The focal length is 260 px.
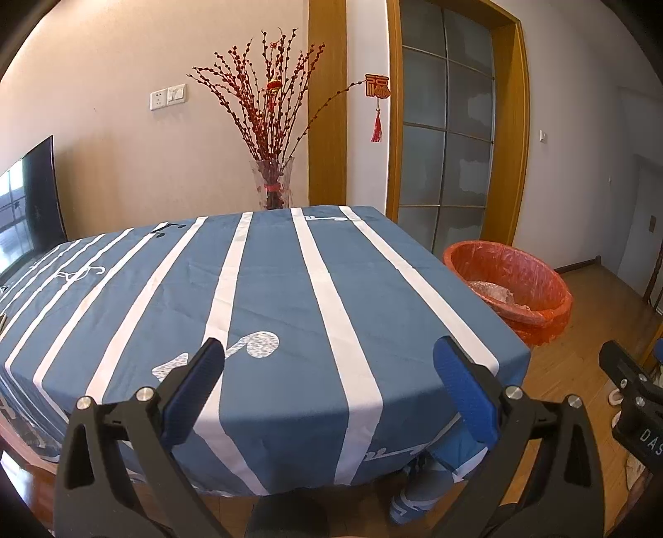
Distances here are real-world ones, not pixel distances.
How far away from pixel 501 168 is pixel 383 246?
1549mm

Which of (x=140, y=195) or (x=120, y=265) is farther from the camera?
(x=140, y=195)

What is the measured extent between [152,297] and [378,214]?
55.0 cm

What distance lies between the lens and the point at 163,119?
2.474ft

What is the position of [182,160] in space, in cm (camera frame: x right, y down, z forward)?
(-61.5, -45.9, 86.4)

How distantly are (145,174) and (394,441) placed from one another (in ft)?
4.039

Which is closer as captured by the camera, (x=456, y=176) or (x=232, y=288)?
(x=232, y=288)

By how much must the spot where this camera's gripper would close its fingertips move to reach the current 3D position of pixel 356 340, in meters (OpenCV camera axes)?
(0.027, 0.035, 0.115)

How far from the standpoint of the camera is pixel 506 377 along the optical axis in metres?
0.214

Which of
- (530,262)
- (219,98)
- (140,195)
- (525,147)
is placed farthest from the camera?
(525,147)

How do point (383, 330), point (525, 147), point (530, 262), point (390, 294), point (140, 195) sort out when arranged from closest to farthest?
point (383, 330) < point (390, 294) < point (530, 262) < point (140, 195) < point (525, 147)

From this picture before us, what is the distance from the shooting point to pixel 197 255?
0.420m

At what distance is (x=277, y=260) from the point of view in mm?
402

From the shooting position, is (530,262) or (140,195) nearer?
(530,262)

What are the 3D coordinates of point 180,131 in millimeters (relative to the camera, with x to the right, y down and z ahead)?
(-615, -572, 802)

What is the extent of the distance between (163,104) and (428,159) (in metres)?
1.454

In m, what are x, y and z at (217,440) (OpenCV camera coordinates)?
(-0.095, 0.144, 0.164)

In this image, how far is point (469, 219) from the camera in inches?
64.29

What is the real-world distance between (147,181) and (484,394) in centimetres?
124.1

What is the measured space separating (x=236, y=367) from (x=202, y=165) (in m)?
0.972

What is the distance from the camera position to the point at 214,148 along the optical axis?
87.6cm

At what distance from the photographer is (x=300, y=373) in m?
0.208

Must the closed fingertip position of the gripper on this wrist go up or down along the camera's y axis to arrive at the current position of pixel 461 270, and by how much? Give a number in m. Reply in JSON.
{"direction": "up", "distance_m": 0.035}

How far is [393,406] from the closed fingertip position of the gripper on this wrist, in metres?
0.109

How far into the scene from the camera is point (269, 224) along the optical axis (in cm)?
57.1

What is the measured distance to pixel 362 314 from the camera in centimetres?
28.2

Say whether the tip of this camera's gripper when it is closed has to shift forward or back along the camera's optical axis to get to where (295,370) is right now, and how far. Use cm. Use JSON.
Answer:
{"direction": "forward", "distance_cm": 7.9}
